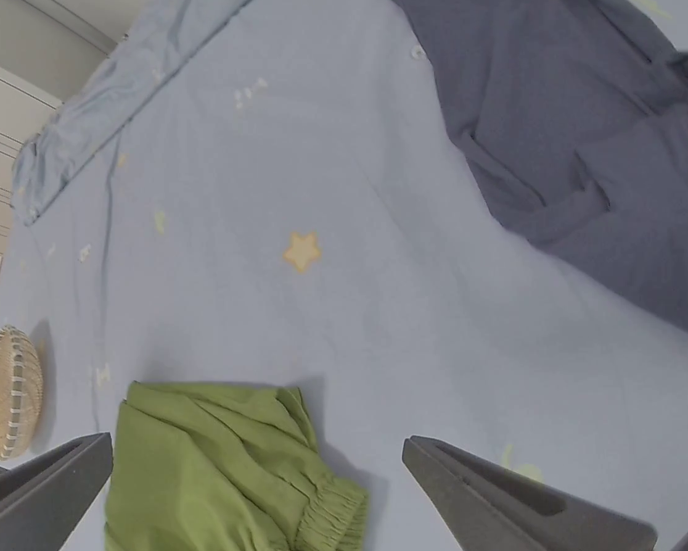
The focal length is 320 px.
[request] Distance, pixel [508, 114] to pixel [418, 224] (millimetres)? A rough figure will do.
[reply] 110
[request] In terms of distance to the camera, which is greater: pixel [261, 46] or pixel [313, 477]?
[reply] pixel [261, 46]
[request] Compared with pixel [71, 398], is pixel [447, 198] closer to the camera? Reply YES or NO.
[reply] YES.
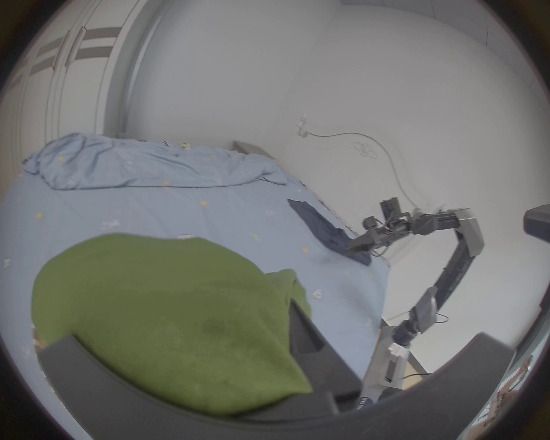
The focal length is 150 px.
[request] Distance, pixel [392, 258] to pixel [341, 339] (millimetres)? A rough figure will do.
[reply] 866
[request] In terms of distance to the camera, which is greater: pixel [341, 339] or pixel [183, 139]?
[reply] pixel [183, 139]
[request] Compared with pixel [392, 258], is pixel [294, 221] closer to the camera? Reply YES or NO.
[reply] YES.
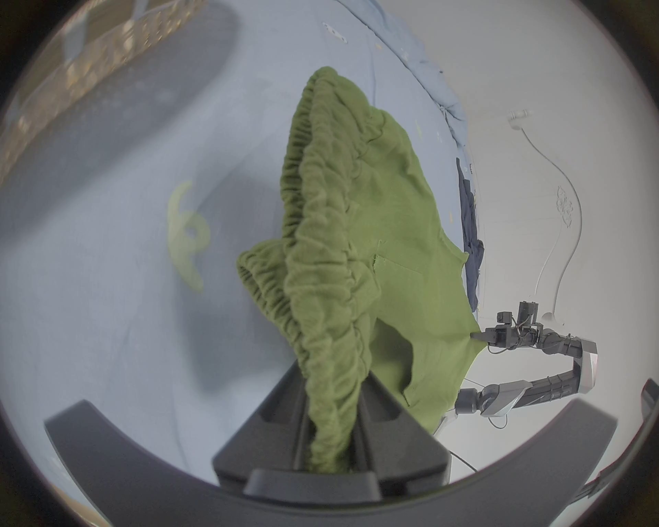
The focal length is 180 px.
[request] Distance, pixel [178, 294] to pixel [196, 392] (millimetres)? A rough figure will do.
[reply] 57
